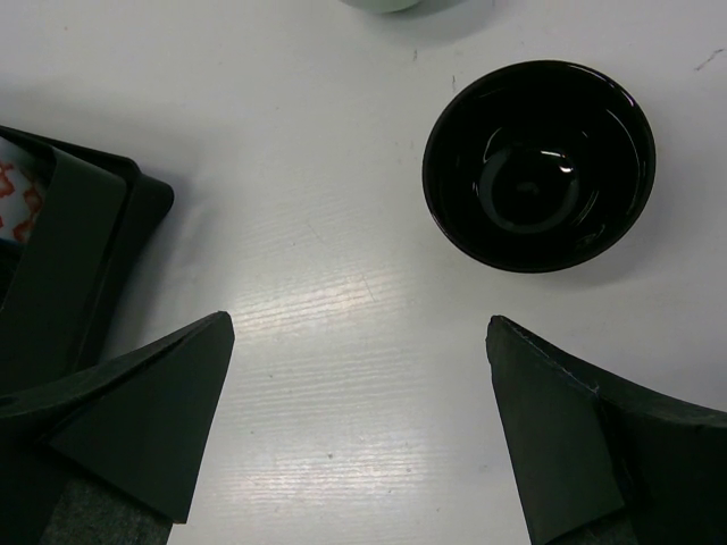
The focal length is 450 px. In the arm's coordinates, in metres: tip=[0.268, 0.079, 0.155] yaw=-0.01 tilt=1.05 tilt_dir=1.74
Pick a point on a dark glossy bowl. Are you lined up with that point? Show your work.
Dark glossy bowl: pixel (541, 153)
Going straight down, the gripper lands at: (436, 331)
Gap right in the image: about 0.069 m
Gap up in the image: about 0.105 m
Image right, in the arm's axes = (cos(yaw), sin(yaw)) = (cos(-0.01), sin(-0.01)) = (1.000, -0.010)
Image up, in the arm's axes = (-sin(yaw), cos(yaw)) = (0.010, 1.000)
Move = gap right * image right + gap up * image up = 0.069 * (1.000, -0.010) + 0.105 * (0.010, 1.000) = (0.070, 0.104) m
New position = tip + move = (0.268, 0.079) + (0.070, 0.104) = (0.338, 0.183) m
Length of the move = sqrt(0.070^2 + 0.104^2) = 0.125 m
Lined up (within 0.02 m)? 0.125 >= 0.02, so no
